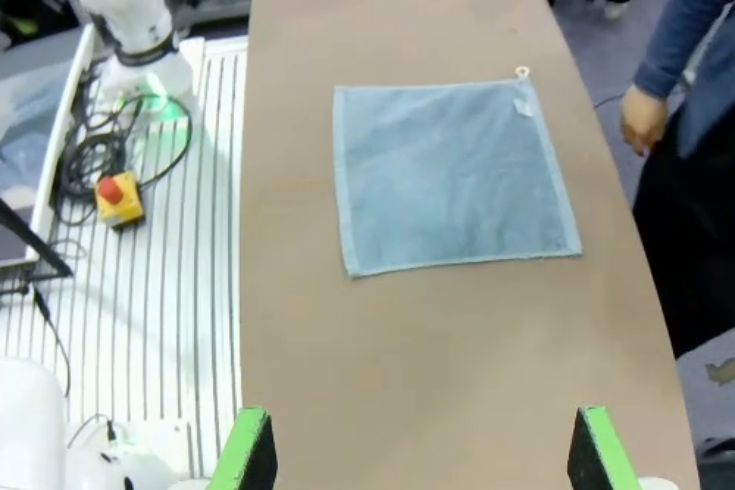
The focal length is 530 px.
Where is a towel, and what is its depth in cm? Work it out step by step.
Pixel: (454, 177)
Endpoints: (335, 183), (556, 161)
Span in pixels = √((556 - 335)² + (183 - 161)²) = 222 px
Actual span ≈ 34.9 cm
Depth = focal length × actual span / span in pixels = 530 × 34.9 / 222 = 83.3 cm
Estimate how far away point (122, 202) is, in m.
0.829
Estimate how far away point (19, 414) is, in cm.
37.2
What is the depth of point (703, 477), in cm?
124.6
